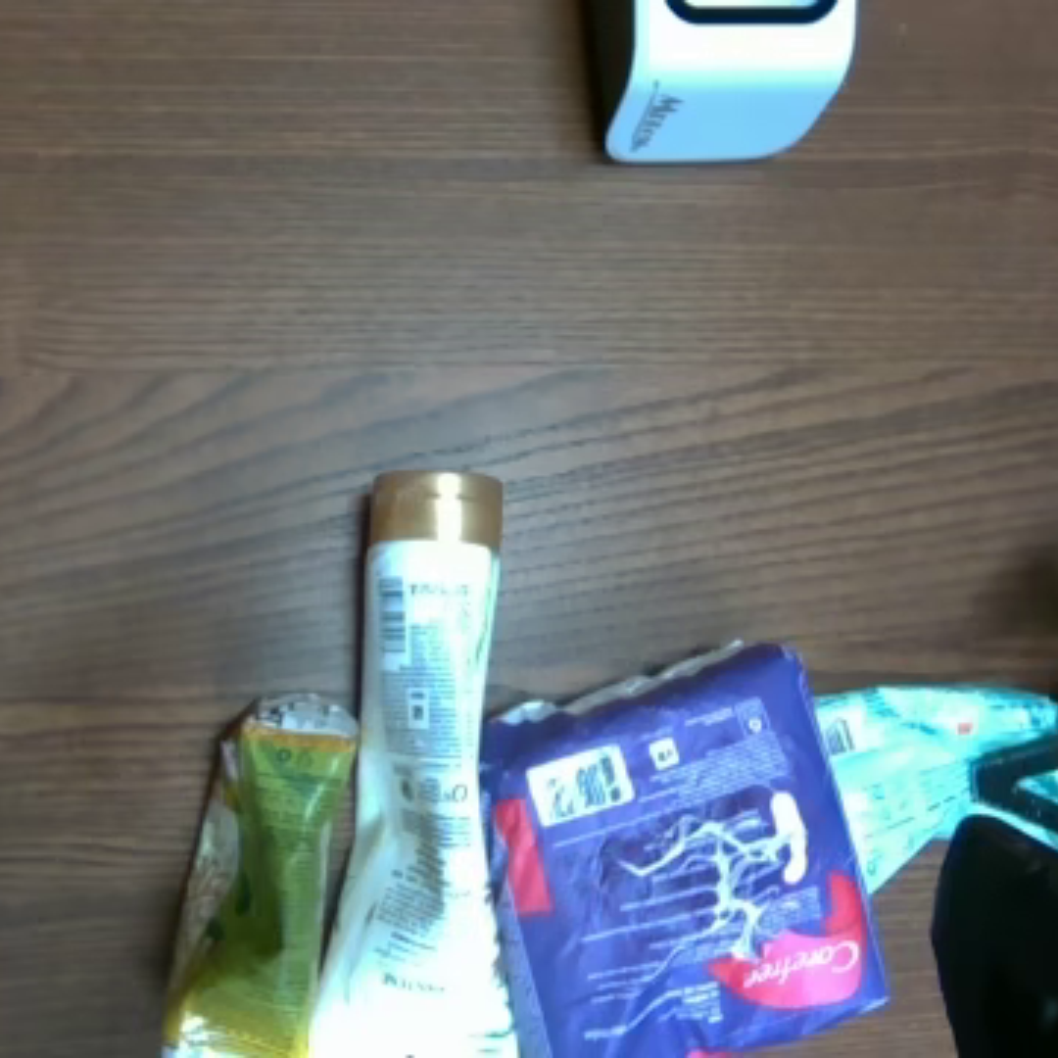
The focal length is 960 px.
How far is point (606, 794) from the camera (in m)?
0.316
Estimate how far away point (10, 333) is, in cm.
36.7
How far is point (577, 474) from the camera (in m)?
0.390
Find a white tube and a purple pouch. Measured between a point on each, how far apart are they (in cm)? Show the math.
White tube: at (409, 1000), depth ≈ 31.7 cm
Purple pouch: at (680, 894), depth ≈ 31.0 cm
Offset in the image plane ≈ 9.6 cm
Depth offset = 31.7 − 31.0 = 0.7 cm
Total distance = √(offset in the image plane² + depth offset²) = √(9.6² + 0.7²) = 9.6 cm
